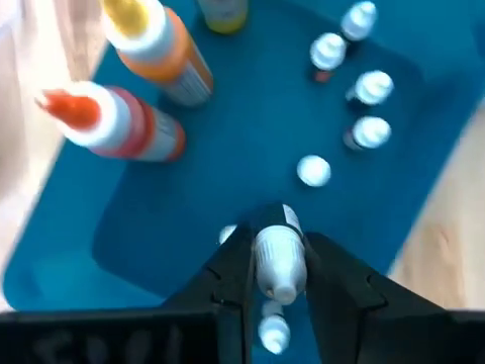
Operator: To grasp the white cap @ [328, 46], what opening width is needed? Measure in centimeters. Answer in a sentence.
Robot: The estimated width of the white cap @ [328, 46] is 2.0 cm.
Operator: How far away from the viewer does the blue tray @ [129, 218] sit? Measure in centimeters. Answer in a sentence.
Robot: In this image, the depth of the blue tray @ [129, 218] is roughly 24.0 cm.
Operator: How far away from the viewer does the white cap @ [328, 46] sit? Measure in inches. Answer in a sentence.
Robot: The estimated depth of the white cap @ [328, 46] from the camera is 7.5 in.
